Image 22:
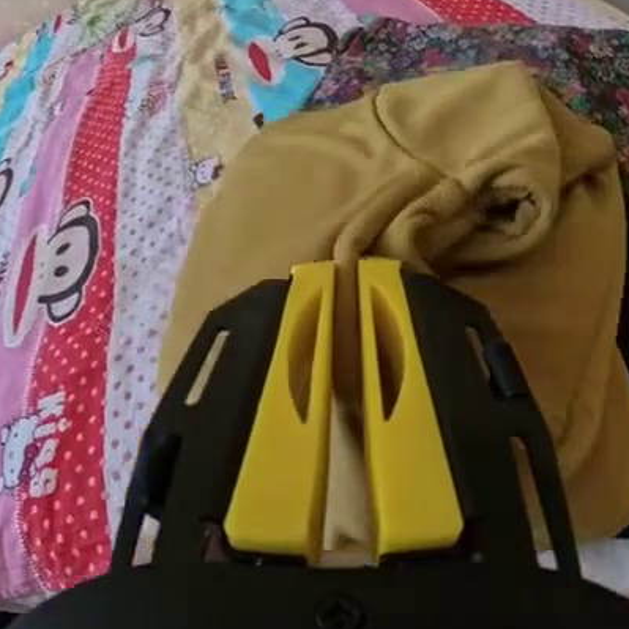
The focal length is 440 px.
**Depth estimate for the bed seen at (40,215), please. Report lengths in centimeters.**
74.0 cm

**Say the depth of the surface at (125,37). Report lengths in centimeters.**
105.7 cm

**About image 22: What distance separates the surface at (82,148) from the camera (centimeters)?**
79.8 cm

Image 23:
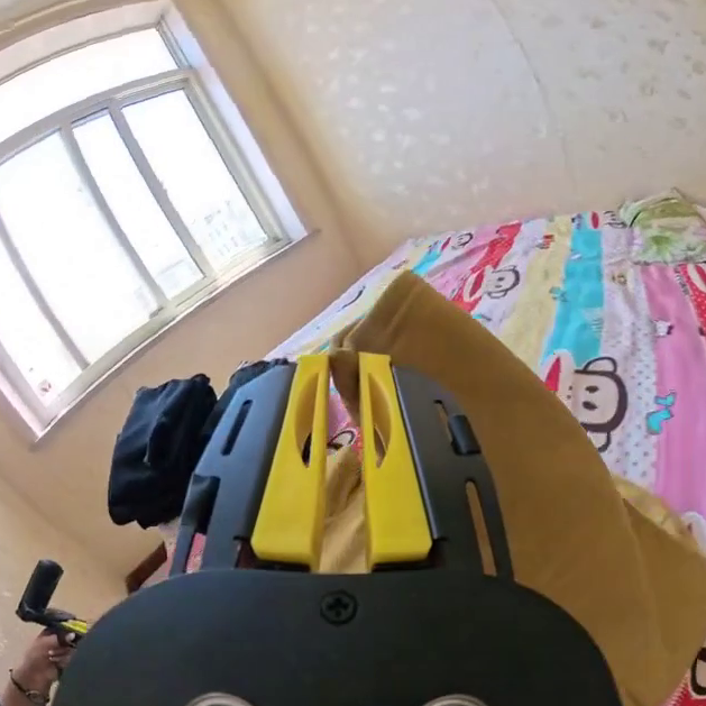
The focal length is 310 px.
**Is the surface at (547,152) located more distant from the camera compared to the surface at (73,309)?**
Nope

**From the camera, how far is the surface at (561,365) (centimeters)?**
64.2 cm

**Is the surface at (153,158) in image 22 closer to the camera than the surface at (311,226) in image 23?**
Yep

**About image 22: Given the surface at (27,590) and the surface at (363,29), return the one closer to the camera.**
The surface at (27,590)

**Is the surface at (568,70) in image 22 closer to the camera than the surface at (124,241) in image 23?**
Yep

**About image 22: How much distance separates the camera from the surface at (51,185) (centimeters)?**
77.5 cm

